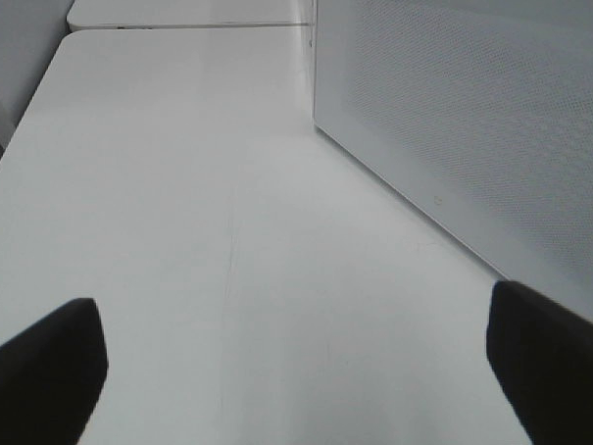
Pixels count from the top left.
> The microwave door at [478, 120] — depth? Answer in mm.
356 mm
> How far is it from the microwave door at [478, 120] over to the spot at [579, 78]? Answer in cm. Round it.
8 cm
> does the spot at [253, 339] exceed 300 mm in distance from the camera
Yes
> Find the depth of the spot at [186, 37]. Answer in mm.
692 mm
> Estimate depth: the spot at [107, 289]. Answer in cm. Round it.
43 cm
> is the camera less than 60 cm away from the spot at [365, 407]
Yes
